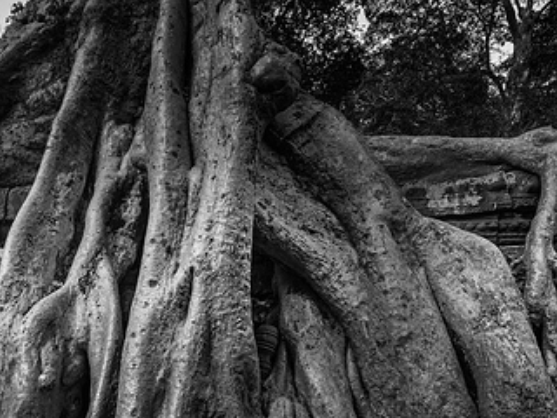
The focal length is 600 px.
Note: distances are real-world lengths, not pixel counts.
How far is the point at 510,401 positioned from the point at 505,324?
0.32 m

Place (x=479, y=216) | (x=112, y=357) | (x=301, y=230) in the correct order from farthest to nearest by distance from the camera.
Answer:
(x=479, y=216) → (x=301, y=230) → (x=112, y=357)

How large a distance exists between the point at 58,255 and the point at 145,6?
1582 millimetres

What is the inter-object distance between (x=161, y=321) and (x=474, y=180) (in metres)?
2.26

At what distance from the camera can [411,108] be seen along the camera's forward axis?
8.97 meters

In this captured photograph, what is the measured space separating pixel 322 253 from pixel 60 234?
127cm

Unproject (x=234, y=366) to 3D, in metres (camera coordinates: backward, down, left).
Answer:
(-2.39, 0.64, 0.18)

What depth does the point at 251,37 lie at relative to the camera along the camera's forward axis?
10.1ft

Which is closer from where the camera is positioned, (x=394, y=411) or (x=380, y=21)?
(x=394, y=411)

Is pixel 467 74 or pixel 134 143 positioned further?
pixel 467 74

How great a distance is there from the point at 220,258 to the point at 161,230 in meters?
0.34

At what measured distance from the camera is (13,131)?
3.32 meters

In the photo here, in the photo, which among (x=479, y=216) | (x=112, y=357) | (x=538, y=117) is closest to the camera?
(x=112, y=357)

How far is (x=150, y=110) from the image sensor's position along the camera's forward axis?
304 centimetres

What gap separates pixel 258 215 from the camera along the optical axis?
278cm

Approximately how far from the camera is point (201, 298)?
2.42 metres

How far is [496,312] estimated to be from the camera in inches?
106

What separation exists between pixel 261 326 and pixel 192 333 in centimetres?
57

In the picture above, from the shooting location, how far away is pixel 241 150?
2.74 meters

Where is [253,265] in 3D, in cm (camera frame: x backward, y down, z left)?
(-311, 29, 14)

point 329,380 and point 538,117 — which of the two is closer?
point 329,380

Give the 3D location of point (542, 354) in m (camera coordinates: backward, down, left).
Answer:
(-2.76, 0.63, -1.08)

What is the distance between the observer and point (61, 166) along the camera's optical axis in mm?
2991
